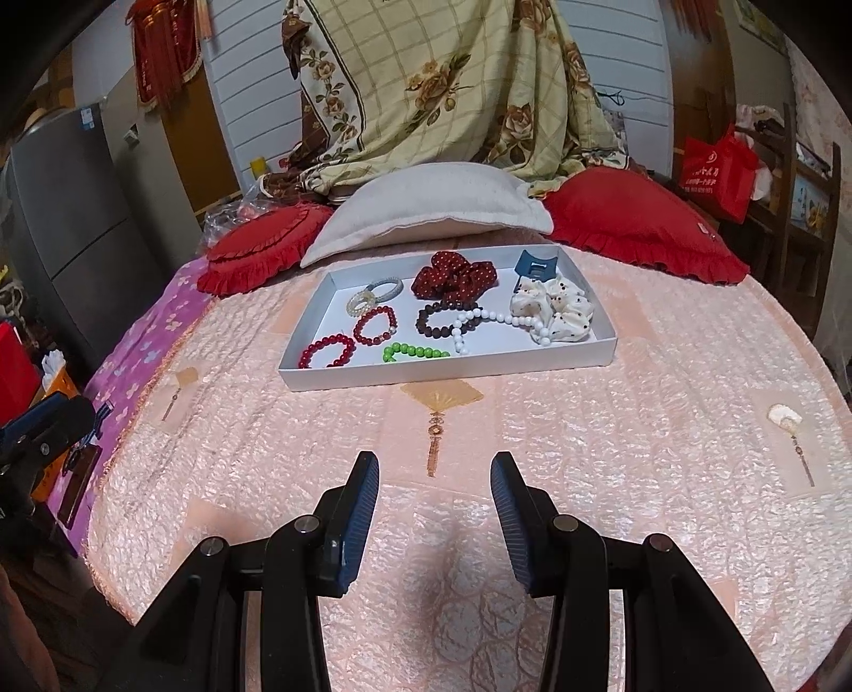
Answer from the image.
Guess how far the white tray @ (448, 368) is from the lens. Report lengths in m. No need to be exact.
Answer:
0.30
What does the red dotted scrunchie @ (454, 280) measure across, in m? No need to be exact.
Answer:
0.09
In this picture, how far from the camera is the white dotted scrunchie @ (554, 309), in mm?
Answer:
314
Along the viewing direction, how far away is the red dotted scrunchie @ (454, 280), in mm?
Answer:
382
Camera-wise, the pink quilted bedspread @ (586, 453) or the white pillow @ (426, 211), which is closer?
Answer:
pink quilted bedspread
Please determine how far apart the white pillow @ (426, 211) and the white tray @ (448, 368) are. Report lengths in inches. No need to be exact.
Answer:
12
